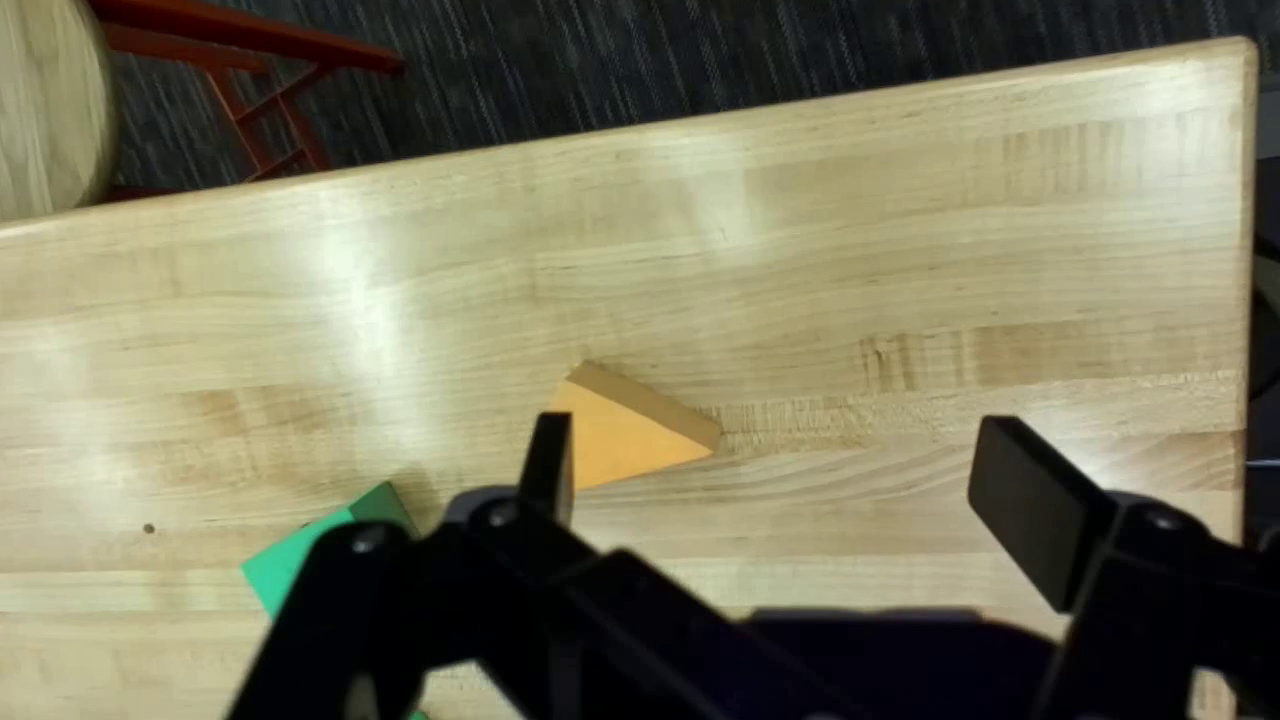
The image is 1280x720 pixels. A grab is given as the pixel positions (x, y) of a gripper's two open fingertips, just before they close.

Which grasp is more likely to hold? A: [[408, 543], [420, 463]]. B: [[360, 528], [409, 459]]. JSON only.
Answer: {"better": "B", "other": "misses"}

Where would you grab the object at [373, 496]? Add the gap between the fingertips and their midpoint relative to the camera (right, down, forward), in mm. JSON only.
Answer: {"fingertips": [[372, 514], [398, 476]], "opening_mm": 28, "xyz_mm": [-133, 70, 382]}

